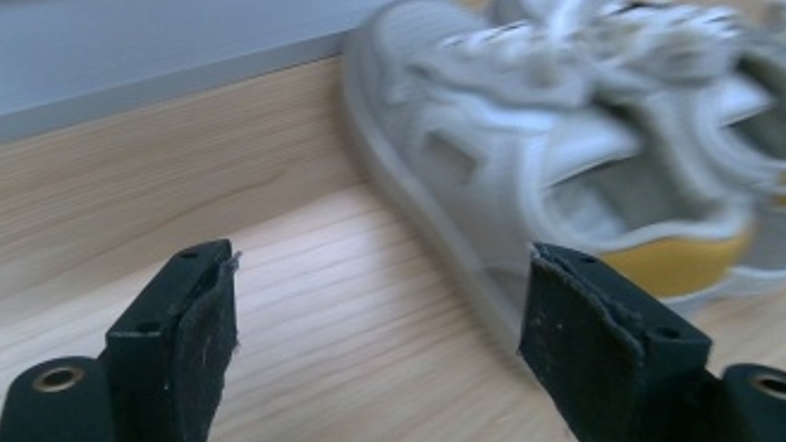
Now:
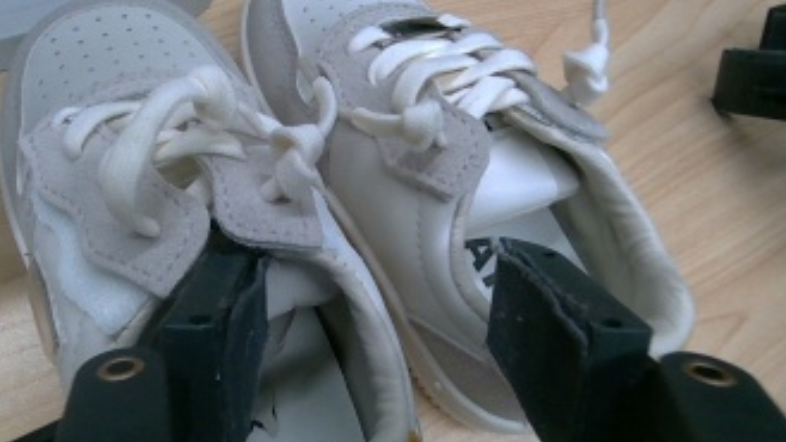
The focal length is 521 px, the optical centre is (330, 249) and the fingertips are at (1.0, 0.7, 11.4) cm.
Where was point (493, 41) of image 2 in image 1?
[696, 7]
